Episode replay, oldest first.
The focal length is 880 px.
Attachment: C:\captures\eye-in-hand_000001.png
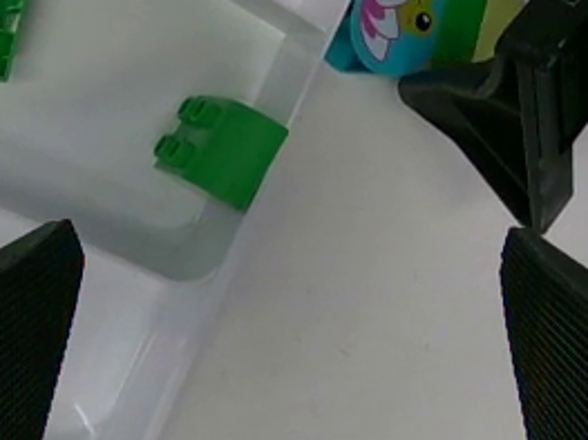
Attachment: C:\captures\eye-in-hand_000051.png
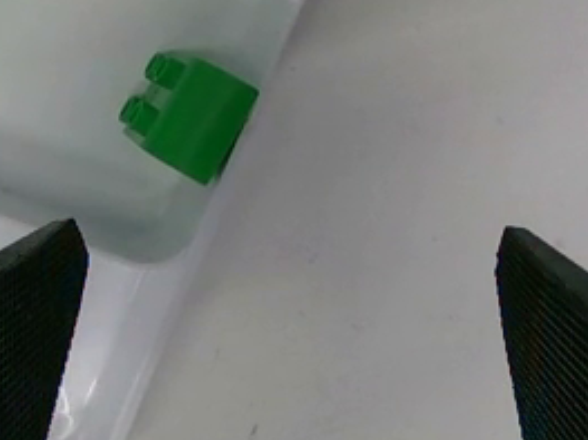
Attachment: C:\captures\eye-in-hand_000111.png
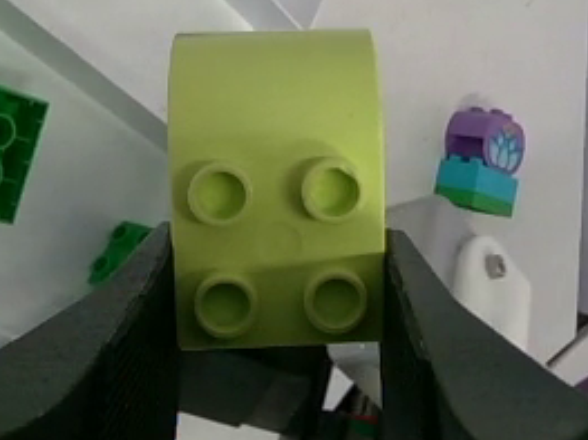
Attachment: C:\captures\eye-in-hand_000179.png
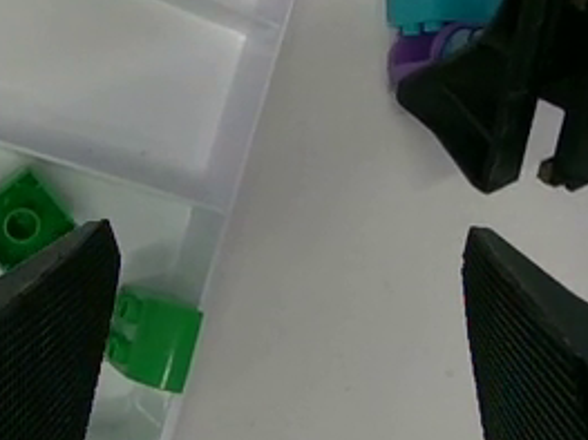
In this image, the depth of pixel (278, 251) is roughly 40.9 centimeters.
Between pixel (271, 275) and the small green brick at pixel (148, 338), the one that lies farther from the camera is pixel (271, 275).
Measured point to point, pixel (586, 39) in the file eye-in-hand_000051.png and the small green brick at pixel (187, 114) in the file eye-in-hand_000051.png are 18.2 centimeters apart.
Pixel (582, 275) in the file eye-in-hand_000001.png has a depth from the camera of 12.0 centimeters.
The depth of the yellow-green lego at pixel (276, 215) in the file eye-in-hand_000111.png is 13.1 centimeters.
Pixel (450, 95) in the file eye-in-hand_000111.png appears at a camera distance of 60.6 centimeters.
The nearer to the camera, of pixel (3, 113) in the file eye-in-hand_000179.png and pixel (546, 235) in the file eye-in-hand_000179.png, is pixel (3, 113) in the file eye-in-hand_000179.png.
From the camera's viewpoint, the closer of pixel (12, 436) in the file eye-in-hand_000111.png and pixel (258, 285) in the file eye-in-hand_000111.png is pixel (12, 436) in the file eye-in-hand_000111.png.
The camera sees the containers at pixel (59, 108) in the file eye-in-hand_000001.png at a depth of 30.4 centimeters.
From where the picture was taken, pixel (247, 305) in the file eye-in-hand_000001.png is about 35.4 centimeters away.
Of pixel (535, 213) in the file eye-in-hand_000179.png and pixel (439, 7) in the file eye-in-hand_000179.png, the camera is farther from pixel (535, 213) in the file eye-in-hand_000179.png.
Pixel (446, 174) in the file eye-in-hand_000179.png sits 44.8 centimeters from the camera.
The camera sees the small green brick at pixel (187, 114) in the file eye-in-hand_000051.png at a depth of 25.4 centimeters.
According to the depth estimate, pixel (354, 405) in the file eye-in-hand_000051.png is 35.0 centimeters from the camera.
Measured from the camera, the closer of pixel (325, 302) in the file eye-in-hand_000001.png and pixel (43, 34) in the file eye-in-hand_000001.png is pixel (43, 34) in the file eye-in-hand_000001.png.
